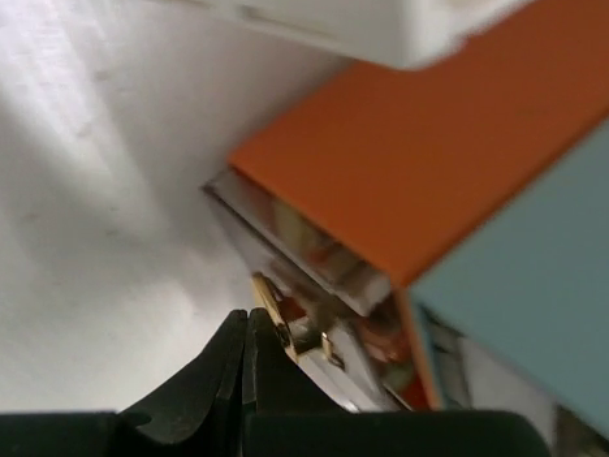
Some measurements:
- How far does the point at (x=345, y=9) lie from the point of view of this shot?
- Maybe 6.4 cm.
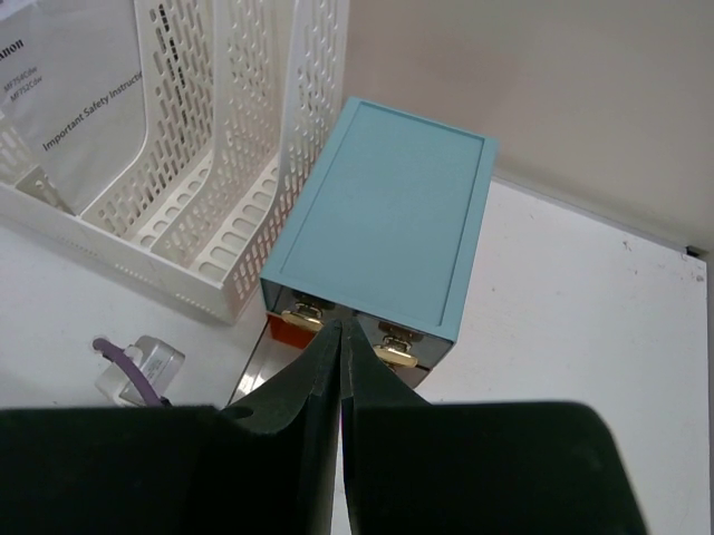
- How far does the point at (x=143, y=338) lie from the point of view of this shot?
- Maybe 29.7 cm.
